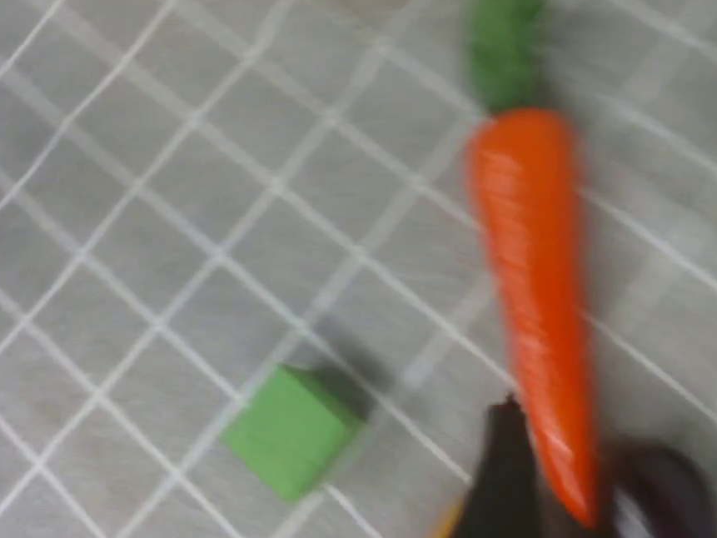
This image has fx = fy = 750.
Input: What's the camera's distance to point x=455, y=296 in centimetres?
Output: 31.2 cm.
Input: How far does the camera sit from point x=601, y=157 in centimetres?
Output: 31.0 cm.
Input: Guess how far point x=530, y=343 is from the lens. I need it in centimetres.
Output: 27.4 cm.
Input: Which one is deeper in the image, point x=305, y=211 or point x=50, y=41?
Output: Point x=50, y=41.
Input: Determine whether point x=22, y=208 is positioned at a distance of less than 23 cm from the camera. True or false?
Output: False.
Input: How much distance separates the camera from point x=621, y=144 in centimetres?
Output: 30.9 cm.
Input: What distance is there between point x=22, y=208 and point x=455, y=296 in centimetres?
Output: 21.6 cm.
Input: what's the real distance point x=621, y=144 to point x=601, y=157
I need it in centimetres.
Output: 1.0 cm.
